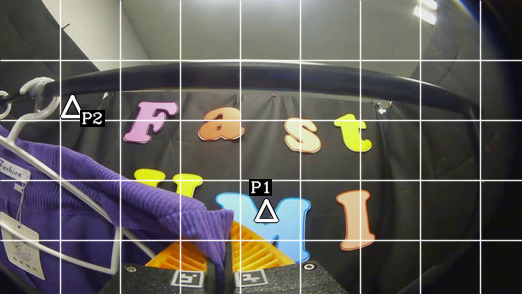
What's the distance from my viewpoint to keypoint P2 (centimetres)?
69.7 cm

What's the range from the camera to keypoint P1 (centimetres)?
64.3 cm

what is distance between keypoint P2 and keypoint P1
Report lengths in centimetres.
124.7 cm

